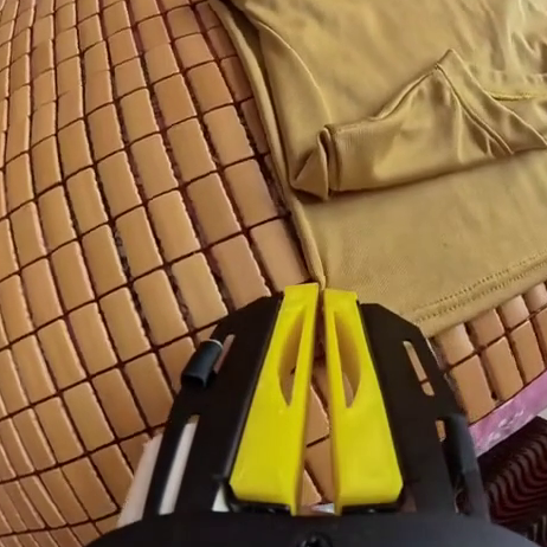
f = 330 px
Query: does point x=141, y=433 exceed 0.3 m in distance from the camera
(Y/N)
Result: N.
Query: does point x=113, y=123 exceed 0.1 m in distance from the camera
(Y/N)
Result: Y.
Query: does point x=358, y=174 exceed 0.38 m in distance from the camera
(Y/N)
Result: N.
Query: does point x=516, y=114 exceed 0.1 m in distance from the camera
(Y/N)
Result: Y.
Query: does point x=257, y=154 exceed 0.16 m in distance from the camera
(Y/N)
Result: Y.
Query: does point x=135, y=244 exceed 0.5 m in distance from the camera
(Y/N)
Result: N.
